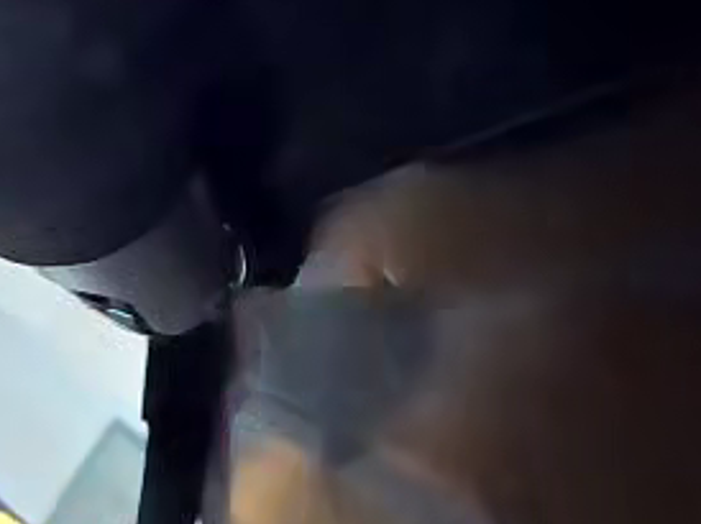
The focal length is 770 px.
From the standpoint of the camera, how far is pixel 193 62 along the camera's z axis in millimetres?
81

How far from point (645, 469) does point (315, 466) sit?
0.036 metres

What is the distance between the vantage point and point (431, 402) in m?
0.073

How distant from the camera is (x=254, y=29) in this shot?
82 millimetres

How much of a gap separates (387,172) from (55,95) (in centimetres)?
3.5

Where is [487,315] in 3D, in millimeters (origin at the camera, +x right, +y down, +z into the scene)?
(12, 5, 71)

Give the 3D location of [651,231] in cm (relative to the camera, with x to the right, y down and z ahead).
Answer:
(2.3, -0.3, 6.3)

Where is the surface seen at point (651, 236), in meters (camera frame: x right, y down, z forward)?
(0.023, -0.002, 0.063)

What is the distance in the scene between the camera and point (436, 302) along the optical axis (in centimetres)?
7.5

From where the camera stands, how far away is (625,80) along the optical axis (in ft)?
0.218

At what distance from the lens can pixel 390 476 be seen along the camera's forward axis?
7.6 centimetres

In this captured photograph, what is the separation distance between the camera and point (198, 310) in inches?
4.04

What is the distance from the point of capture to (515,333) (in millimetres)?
69

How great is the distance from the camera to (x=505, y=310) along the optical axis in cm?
7.0
